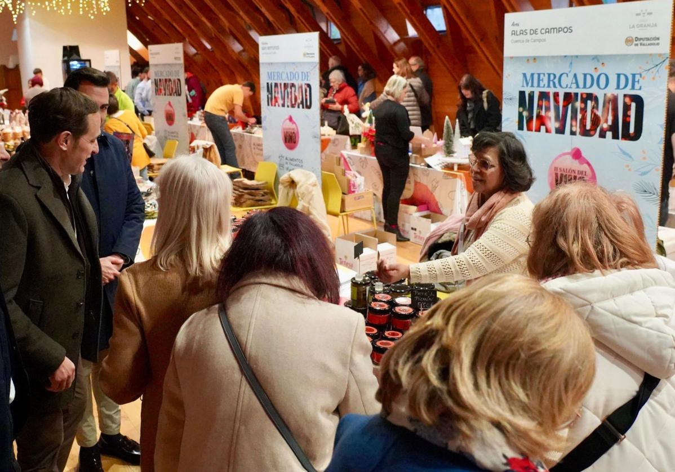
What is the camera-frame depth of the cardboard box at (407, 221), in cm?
649.6
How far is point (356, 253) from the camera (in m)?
4.094
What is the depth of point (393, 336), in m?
2.174
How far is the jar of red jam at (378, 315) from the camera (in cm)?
225.2
